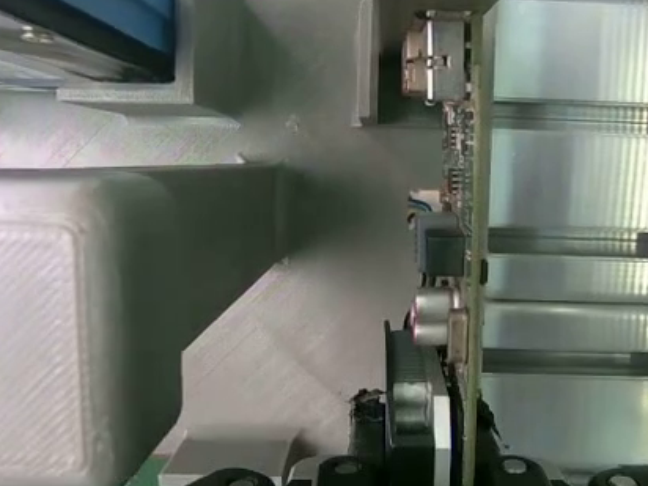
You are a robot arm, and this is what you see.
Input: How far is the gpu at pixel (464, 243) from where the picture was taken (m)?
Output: Its depth is about 0.112 m.
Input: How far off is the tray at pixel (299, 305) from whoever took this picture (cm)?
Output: 19.7 cm.
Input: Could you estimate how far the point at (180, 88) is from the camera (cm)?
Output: About 15.1 cm.
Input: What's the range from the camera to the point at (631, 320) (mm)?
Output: The depth is 191 mm.
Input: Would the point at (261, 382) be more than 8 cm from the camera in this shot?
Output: yep
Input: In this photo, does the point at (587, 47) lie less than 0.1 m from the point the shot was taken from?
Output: nope
